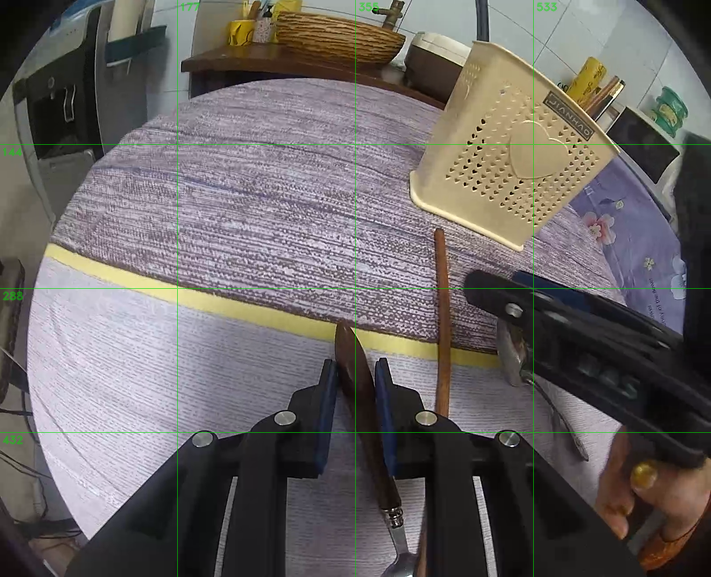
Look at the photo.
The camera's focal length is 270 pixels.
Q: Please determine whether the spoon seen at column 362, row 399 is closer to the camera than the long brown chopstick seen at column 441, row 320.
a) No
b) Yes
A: b) Yes
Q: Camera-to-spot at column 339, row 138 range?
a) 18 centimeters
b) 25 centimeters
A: b) 25 centimeters
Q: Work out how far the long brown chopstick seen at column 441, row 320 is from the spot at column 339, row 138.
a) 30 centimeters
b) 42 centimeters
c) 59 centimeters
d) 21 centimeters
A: d) 21 centimeters
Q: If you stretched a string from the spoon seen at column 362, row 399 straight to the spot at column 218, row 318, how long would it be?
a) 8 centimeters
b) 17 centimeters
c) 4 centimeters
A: a) 8 centimeters
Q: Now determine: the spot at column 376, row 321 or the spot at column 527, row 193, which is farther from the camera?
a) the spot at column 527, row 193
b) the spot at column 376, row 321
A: a) the spot at column 527, row 193
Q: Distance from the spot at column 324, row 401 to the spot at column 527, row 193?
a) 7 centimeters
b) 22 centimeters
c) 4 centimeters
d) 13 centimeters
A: b) 22 centimeters
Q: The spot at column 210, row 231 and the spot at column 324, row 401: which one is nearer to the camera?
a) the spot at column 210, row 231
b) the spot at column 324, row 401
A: b) the spot at column 324, row 401
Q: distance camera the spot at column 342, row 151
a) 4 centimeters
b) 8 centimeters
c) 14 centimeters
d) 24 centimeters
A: d) 24 centimeters
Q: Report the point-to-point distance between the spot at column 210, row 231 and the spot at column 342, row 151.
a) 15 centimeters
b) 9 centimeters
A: a) 15 centimeters
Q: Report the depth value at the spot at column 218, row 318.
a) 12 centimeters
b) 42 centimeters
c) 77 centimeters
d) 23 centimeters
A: a) 12 centimeters
